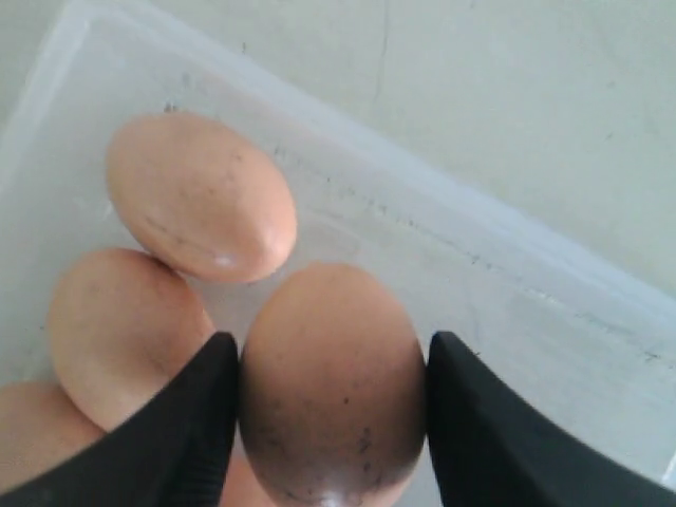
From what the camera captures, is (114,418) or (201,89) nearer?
(114,418)

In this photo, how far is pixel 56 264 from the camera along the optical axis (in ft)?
0.580

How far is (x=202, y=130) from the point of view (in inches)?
5.71

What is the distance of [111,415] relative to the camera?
0.143m

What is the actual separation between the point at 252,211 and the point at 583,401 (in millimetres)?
138

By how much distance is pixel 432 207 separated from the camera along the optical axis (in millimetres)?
185

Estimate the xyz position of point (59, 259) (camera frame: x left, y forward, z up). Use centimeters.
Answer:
(9.3, 17.7, -0.9)

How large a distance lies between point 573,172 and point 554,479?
0.470 feet

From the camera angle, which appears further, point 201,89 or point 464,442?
point 201,89

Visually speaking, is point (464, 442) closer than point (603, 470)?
No

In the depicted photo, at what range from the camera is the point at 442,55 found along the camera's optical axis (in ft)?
0.604

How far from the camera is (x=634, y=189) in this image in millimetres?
190

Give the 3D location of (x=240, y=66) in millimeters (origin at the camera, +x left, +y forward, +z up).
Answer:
(33, 179, 57)

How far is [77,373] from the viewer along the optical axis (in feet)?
0.469

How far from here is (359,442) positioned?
99 millimetres

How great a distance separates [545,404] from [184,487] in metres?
0.150

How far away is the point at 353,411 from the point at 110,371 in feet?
0.248
